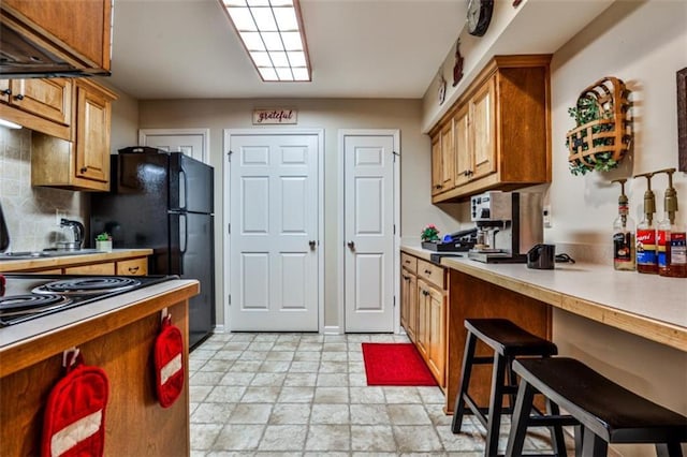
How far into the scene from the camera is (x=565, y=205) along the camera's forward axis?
6.72 feet

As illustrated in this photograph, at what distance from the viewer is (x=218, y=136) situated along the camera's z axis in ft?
12.6

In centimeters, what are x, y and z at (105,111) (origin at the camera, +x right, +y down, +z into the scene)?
(-198, -98, 301)

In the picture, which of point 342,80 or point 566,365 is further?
point 342,80

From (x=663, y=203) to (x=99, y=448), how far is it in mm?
1918

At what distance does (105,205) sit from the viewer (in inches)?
124

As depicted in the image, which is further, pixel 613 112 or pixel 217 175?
pixel 217 175

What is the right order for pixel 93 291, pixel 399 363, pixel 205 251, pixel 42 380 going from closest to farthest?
1. pixel 42 380
2. pixel 93 291
3. pixel 399 363
4. pixel 205 251

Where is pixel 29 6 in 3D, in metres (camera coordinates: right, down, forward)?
(-0.60, -0.42, 0.69)

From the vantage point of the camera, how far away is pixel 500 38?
76.6 inches

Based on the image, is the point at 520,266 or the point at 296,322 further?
the point at 296,322

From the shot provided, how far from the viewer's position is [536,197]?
1.96 metres

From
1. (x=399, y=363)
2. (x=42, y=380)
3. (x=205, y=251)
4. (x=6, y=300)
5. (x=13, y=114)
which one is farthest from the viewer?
(x=205, y=251)

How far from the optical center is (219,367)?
2.86m

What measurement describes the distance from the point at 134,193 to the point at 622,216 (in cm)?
337

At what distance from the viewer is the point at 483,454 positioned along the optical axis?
1748mm

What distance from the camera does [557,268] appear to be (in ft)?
5.32

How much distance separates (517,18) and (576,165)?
2.56 ft

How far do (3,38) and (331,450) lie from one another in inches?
75.7

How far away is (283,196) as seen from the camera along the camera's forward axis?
150 inches

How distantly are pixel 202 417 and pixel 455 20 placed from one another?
2966 millimetres

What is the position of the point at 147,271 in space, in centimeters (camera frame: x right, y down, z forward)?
(-164, 36, 303)

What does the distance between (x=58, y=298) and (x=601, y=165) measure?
206 centimetres
